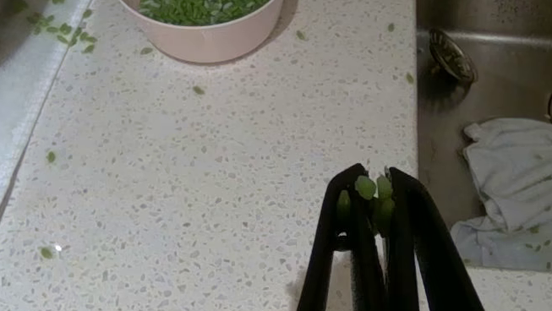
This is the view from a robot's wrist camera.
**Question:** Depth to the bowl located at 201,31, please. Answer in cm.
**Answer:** The depth is 36.4cm.

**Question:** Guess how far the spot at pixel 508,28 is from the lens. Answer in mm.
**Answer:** It's 661mm away.

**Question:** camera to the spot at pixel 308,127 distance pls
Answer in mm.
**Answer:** Estimated at 364mm.

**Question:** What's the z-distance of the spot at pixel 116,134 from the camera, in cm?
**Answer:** 37.7cm.

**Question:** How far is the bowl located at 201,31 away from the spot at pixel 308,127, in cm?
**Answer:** 9.2cm

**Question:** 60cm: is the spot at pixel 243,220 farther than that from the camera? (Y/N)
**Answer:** N

